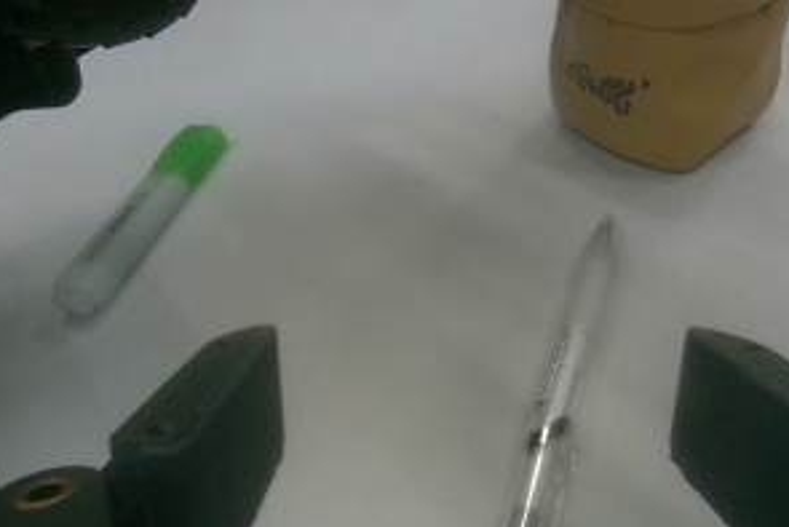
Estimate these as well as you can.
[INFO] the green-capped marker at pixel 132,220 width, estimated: 24 mm
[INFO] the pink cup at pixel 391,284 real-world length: no pink cup in this image
